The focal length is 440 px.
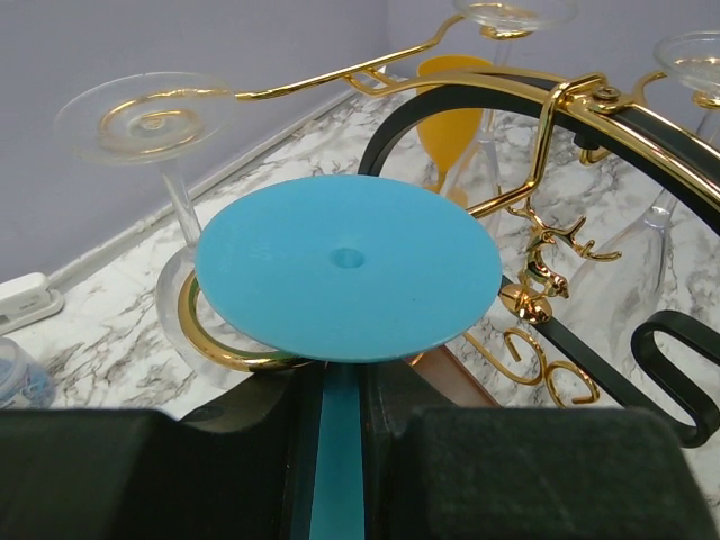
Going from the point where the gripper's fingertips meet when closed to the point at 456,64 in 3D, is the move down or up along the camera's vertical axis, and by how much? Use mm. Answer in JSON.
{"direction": "up", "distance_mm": 238}

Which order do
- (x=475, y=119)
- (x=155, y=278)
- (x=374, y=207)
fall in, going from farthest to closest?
(x=155, y=278) → (x=475, y=119) → (x=374, y=207)

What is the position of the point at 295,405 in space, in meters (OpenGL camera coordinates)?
(-0.012, -0.023, -0.080)

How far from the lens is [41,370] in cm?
37.0

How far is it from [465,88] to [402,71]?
0.736 m

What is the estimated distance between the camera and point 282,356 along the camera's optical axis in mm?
93

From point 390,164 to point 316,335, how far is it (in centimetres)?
54.9

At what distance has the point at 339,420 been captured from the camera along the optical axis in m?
0.107

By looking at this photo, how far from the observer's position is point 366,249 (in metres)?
0.111

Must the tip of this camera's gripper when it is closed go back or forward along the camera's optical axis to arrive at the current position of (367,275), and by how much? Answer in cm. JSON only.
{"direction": "back", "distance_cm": 4.5}

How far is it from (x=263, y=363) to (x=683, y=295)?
50.9 centimetres

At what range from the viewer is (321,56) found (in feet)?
2.264

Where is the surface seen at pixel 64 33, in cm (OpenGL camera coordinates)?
(-26.8, 21.8, -39.1)

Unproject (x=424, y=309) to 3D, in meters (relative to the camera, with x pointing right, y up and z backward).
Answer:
(0.013, -0.007, -0.096)

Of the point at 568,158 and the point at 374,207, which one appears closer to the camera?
the point at 374,207

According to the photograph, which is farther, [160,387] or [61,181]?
[61,181]

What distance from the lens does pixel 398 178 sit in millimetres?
592

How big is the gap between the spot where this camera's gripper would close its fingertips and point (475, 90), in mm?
106

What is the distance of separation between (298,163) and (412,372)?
0.555 metres

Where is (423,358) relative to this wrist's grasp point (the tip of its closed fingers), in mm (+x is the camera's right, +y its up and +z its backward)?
(59, -53, -237)

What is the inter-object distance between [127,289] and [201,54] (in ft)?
0.938

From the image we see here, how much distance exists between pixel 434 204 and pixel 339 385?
0.184ft

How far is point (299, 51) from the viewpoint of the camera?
643 mm

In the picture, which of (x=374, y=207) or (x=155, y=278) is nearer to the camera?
(x=374, y=207)

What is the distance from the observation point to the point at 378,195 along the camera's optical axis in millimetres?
129

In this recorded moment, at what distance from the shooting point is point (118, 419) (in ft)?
0.110

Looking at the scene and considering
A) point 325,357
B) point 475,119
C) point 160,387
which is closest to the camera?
point 325,357
